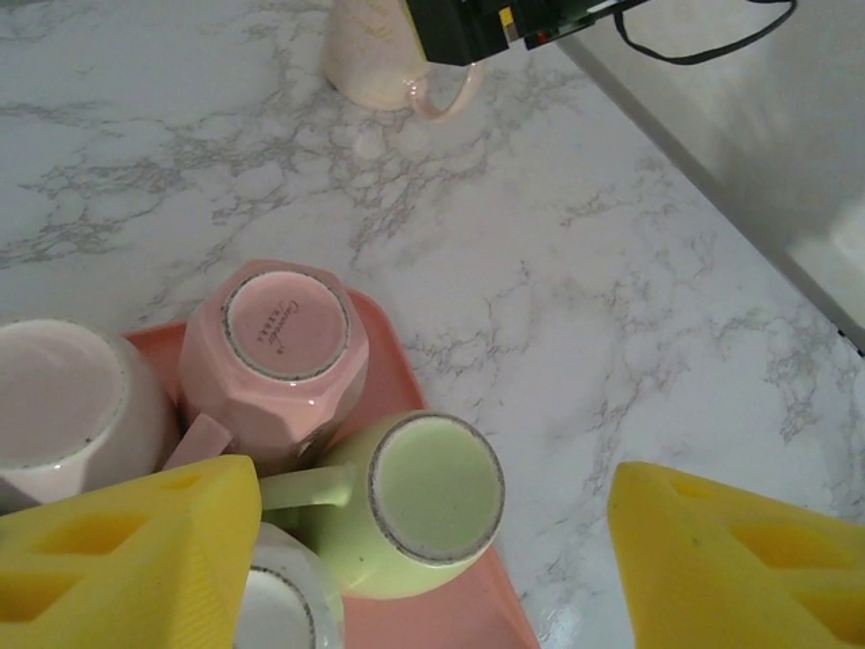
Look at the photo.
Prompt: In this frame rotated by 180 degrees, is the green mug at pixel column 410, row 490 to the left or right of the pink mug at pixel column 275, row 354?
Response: Left

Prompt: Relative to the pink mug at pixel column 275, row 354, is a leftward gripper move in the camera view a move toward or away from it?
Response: Toward

